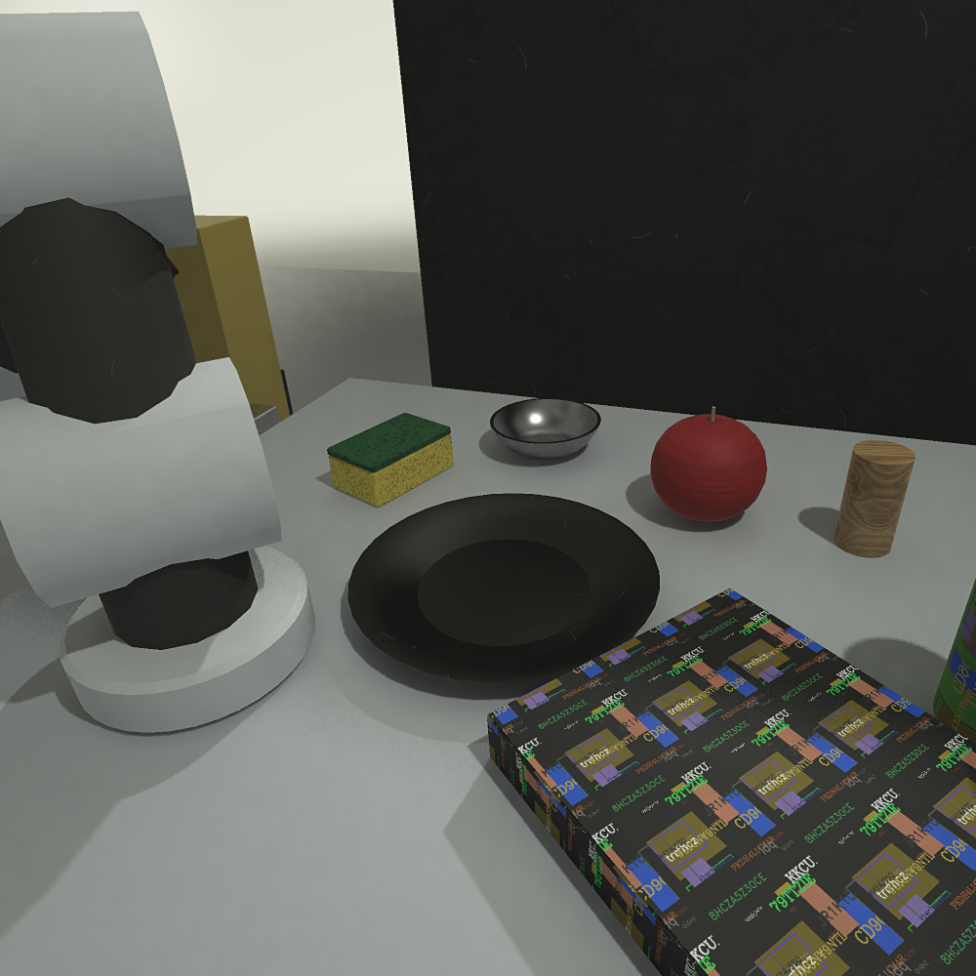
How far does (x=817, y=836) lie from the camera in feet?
0.897

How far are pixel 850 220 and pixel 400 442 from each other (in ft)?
1.762

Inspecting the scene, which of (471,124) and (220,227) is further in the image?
(220,227)

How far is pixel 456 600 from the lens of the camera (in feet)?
1.485

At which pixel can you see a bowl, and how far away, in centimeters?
(545,427), 66.6 centimeters

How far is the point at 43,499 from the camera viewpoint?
31.2 centimetres

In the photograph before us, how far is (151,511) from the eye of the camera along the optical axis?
33.2cm

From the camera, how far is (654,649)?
368 mm

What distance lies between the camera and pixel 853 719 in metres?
0.321

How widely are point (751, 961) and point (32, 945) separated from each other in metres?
0.274

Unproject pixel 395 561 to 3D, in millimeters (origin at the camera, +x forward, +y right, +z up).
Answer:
(481, -62, -50)

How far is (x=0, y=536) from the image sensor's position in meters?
2.363

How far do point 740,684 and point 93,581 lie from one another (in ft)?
1.032

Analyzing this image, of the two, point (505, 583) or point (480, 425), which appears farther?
point (480, 425)

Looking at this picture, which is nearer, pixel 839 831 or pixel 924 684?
pixel 839 831

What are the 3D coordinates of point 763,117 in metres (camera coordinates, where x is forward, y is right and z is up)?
(0.732, 0.284, 0.381)

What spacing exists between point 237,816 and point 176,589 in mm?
115

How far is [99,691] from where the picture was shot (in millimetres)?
362

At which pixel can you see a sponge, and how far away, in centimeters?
(390, 458), 56.0 centimeters
